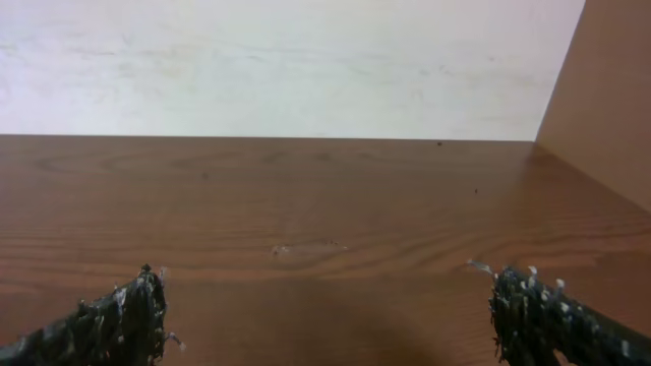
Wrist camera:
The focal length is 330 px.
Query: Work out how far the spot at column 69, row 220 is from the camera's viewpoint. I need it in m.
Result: 0.37 m
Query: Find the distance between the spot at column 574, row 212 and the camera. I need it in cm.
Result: 46 cm
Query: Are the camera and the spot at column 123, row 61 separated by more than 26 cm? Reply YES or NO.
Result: YES
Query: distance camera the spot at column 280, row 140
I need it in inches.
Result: 24 in
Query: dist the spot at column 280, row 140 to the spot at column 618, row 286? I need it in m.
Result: 0.50 m
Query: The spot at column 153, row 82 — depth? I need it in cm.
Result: 54 cm
